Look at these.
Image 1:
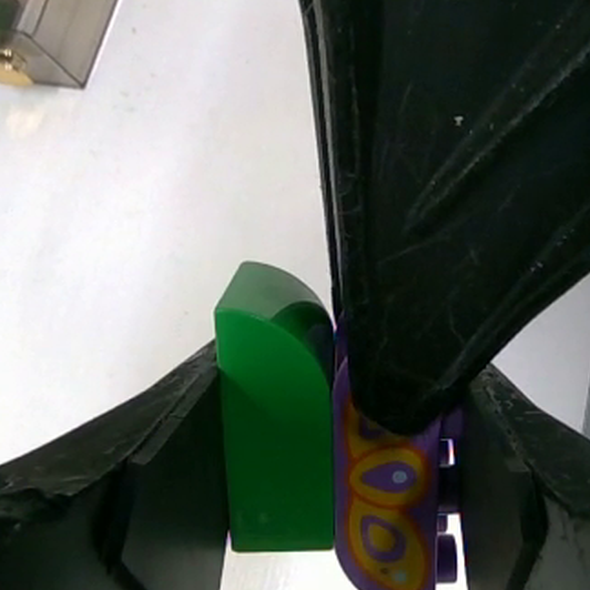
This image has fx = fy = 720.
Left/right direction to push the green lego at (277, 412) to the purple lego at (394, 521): right.
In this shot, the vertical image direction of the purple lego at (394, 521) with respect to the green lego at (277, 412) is down.
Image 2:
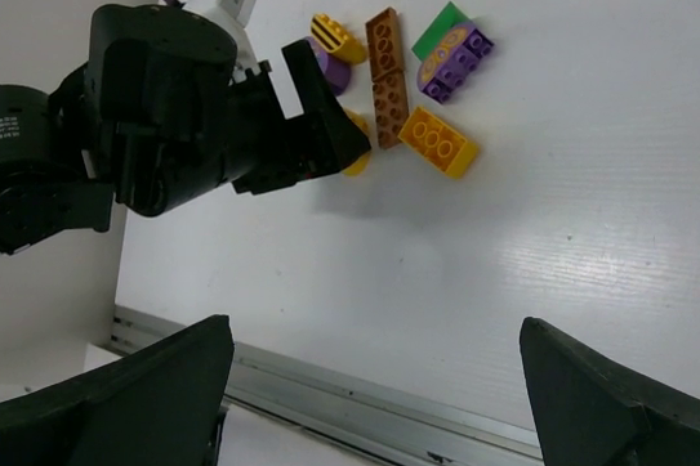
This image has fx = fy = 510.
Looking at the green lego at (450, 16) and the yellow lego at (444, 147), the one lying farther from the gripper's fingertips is the green lego.
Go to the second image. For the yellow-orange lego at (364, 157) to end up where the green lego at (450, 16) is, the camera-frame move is 7.1 centimetres right, 9.5 centimetres up and 7.5 centimetres back.
